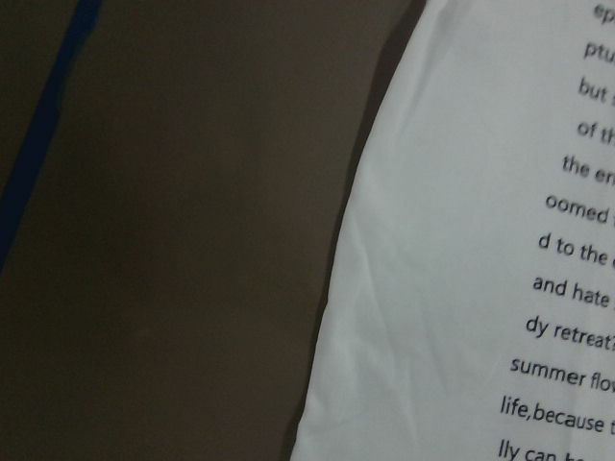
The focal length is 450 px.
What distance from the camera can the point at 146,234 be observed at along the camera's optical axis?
0.642ft

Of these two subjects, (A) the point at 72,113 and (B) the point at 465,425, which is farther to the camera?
(B) the point at 465,425

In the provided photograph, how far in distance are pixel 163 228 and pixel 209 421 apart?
89mm

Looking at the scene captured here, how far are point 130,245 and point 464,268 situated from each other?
0.511 ft

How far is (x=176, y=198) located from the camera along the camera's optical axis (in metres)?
0.198

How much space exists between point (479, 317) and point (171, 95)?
17.8 cm

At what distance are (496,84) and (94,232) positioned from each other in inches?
8.00

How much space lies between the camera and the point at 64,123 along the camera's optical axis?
0.617 ft

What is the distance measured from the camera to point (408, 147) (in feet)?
0.708

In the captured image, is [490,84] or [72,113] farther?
[490,84]

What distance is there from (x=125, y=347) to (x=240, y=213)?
77 mm

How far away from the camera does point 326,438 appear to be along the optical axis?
20.8 cm

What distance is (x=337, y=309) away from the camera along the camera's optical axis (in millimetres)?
210

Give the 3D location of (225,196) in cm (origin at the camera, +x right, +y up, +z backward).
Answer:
(-3.7, 1.7, -20.2)

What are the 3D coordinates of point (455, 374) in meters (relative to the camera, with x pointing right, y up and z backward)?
(0.071, -0.068, -0.217)

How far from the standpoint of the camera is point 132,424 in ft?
0.637

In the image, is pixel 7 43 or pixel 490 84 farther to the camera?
pixel 490 84

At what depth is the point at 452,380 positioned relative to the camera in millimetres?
216

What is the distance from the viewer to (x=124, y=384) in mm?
194

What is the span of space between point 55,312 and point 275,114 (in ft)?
0.421

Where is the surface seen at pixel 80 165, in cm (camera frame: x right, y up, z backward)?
(-9.7, 2.9, -19.0)
